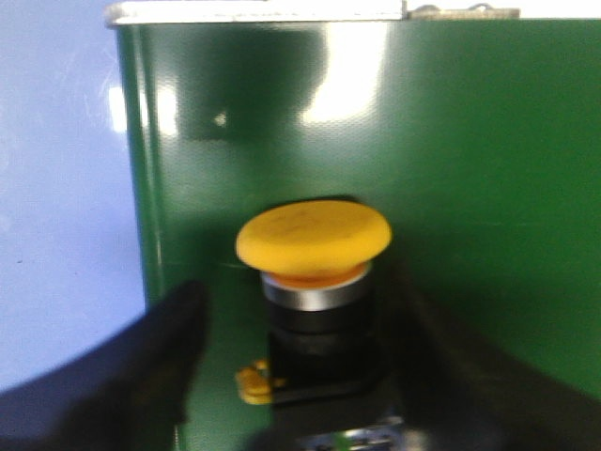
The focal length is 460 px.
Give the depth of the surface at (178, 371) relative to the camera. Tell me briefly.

About 0.098 meters.

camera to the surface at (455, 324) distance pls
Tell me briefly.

I'd say 0.097 meters.

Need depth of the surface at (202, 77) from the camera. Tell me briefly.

The surface at (202, 77) sits about 0.126 meters away.

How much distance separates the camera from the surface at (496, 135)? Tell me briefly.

Approximately 0.136 meters.

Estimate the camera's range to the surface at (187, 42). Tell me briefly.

It's about 0.124 meters away.

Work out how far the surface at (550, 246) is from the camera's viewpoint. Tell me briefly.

The camera is 0.145 meters from the surface at (550, 246).

